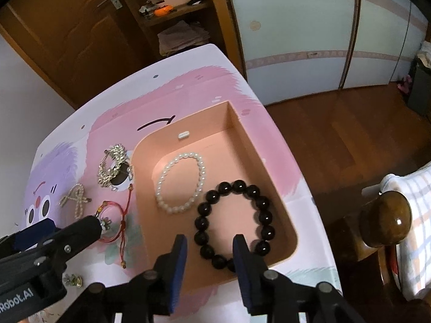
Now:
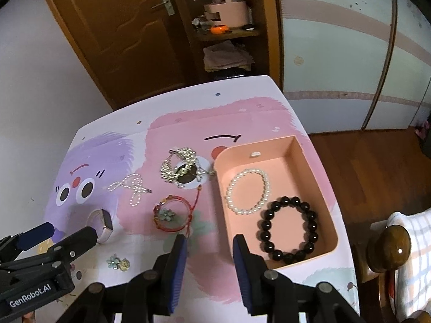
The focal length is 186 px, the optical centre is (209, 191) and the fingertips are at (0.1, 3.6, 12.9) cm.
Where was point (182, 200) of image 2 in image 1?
[115, 205]
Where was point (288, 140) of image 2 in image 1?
[222, 109]
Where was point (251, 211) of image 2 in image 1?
[184, 207]
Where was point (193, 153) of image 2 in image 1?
[122, 149]
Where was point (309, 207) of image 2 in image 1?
[260, 192]
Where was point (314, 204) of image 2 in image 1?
[266, 187]
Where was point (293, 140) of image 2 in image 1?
[228, 107]
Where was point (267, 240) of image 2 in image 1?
[205, 243]
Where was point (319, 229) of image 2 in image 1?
[277, 220]
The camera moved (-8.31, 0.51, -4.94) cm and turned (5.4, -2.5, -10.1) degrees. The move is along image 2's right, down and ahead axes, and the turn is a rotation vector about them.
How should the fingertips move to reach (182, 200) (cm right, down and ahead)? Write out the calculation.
Match in image 1: (115, 205)
Lens distortion: too large to triangulate
Estimated depth: about 29.2 cm
Right of the camera = (x - centre x) * depth / focal length = (182 - 209) * 29.2 / 186 = -4.2 cm
Down from the camera = (y - centre y) * depth / focal length = (200 - 191) * 29.2 / 186 = 1.4 cm
Offset = (right, down, depth) - fingertips = (-4.2, 1.4, 29.2) - (0.1, 3.6, 12.9) = (-4.3, -2.2, 16.3) cm
Between the fingers? no
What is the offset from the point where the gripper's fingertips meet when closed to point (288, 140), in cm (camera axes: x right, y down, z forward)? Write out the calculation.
Match in image 1: (222, 109)
Lens distortion: too large to triangulate
Estimated depth: about 26.2 cm
Right of the camera: about 12.3 cm
Down from the camera: about -7.9 cm
Offset = (right, down, depth) - fingertips = (12.3, -7.9, 26.2) - (0.1, 3.6, 12.9) = (12.2, -11.5, 13.3) cm
Between the fingers? no
